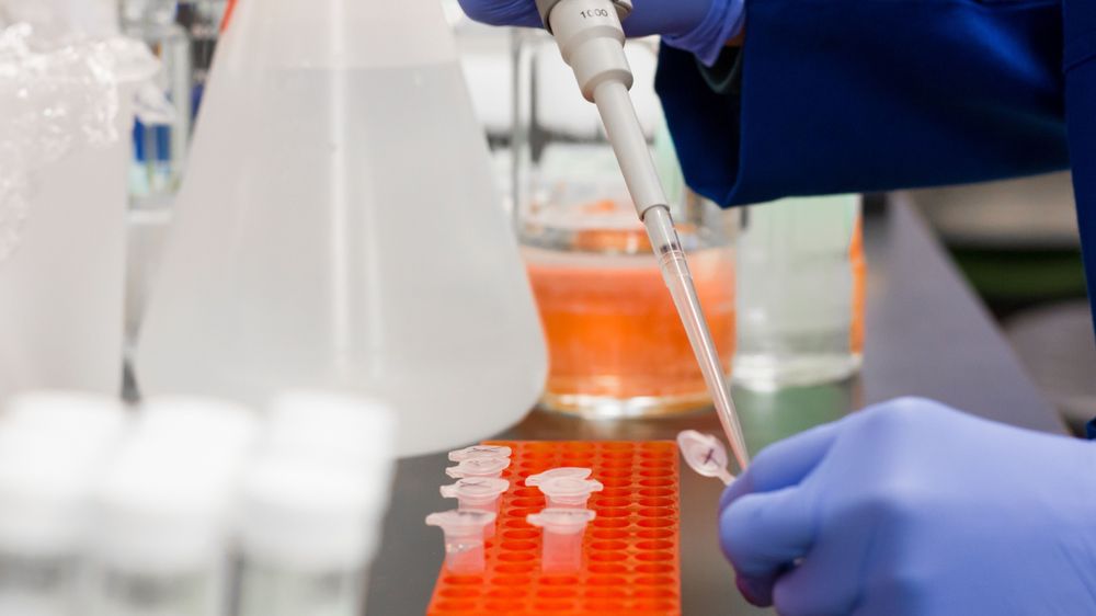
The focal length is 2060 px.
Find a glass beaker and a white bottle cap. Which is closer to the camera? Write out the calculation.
Glass beaker: at (609, 249), depth: about 68.7 cm
White bottle cap: at (309, 516), depth: about 36.1 cm
Compare the depths: 36.1 < 68.7
Closer: white bottle cap
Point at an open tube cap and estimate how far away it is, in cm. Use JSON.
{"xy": [461, 522], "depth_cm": 47.2}
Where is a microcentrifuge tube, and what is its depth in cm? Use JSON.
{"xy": [463, 538], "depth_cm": 47.2}
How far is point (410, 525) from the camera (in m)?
0.521
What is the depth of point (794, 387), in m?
0.742
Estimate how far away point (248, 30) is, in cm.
61.1
